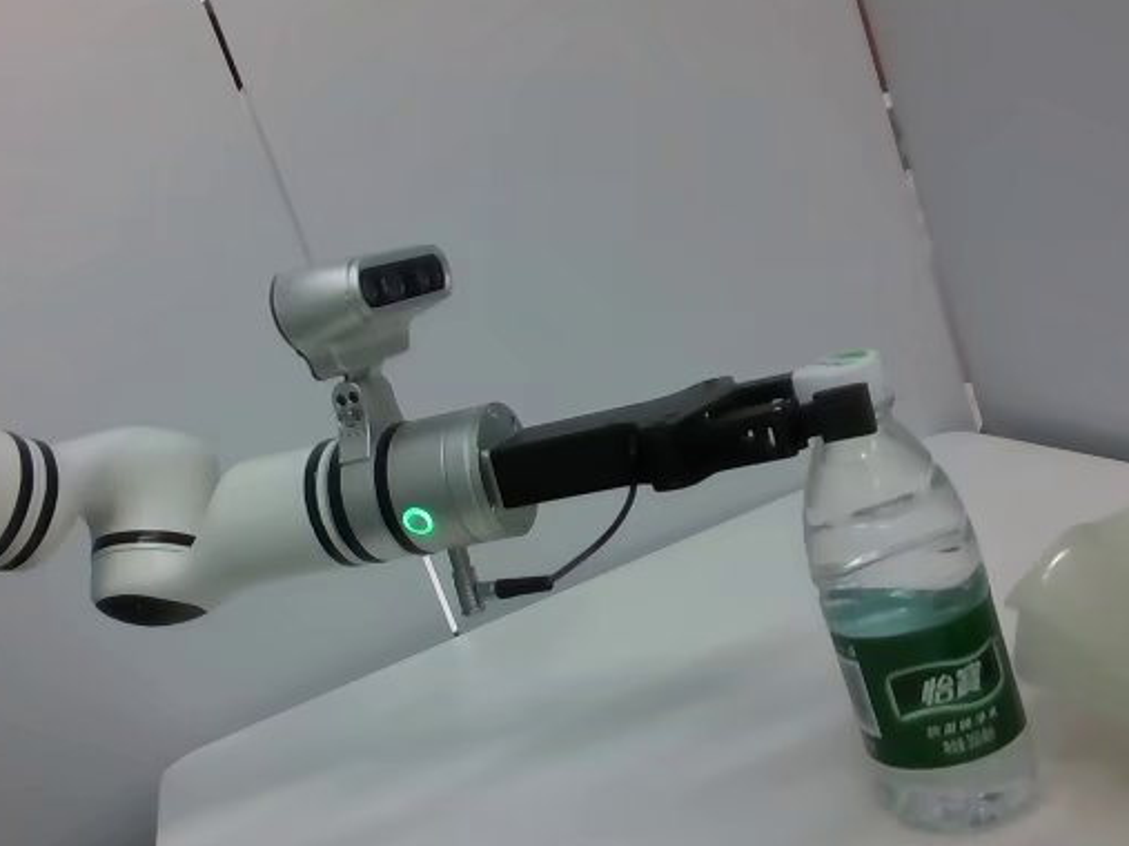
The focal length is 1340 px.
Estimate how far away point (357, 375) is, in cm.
58.5
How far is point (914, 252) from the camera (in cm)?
93.9
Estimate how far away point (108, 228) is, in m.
0.832
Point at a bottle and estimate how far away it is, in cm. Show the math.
Location: (894, 551)
Edge pixels: (835, 356), (974, 828)
Apparent size = √((974 − 835)² + (828 − 356)²) = 492 px
Real size ≈ 18.2 cm
Distance = focal length × real size / apparent size = 1340 × 18.2 / 492 = 49.6 cm
